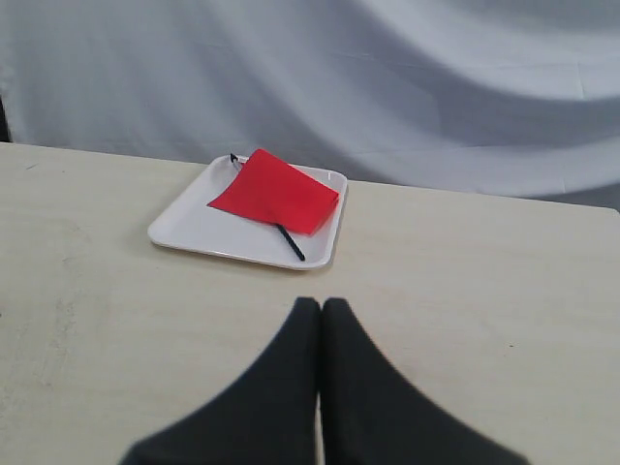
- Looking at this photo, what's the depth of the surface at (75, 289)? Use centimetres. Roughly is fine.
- about 43 cm
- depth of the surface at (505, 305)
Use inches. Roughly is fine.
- about 19 in
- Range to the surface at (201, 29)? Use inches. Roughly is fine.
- about 45 in
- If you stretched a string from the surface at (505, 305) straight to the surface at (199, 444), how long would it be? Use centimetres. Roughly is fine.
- about 47 cm
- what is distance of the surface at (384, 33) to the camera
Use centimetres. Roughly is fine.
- about 116 cm
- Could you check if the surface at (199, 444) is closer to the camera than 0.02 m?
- no
